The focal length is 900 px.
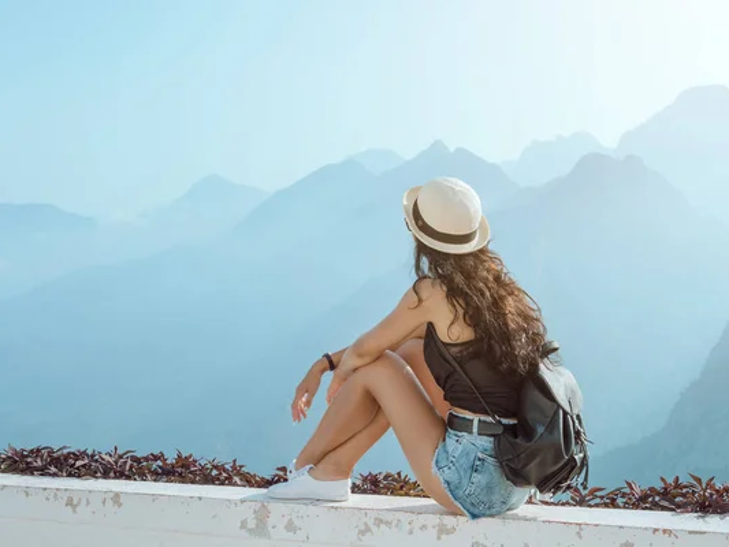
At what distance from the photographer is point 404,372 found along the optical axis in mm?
2673

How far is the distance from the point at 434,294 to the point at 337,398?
17.9 inches

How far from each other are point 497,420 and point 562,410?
191mm

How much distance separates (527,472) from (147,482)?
1.48 meters

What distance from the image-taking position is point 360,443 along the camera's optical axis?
281cm

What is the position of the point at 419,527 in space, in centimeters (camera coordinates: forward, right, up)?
(265, 16, -75)

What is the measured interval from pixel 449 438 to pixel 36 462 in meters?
1.80

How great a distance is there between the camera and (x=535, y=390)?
2471 mm

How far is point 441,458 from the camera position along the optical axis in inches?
102

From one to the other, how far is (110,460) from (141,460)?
14cm

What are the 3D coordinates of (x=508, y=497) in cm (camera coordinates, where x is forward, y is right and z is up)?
(258, 41, -64)

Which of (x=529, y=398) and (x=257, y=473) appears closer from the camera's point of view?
(x=529, y=398)

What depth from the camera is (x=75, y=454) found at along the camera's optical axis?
357 cm

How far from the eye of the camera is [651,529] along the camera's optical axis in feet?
8.16

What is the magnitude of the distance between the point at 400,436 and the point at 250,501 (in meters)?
0.55

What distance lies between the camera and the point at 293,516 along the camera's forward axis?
2792mm

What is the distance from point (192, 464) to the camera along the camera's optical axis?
345cm

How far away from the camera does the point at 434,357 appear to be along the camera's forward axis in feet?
8.61

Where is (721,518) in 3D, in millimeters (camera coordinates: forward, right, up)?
(2631, 1050, -722)

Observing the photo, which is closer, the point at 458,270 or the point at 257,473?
the point at 458,270
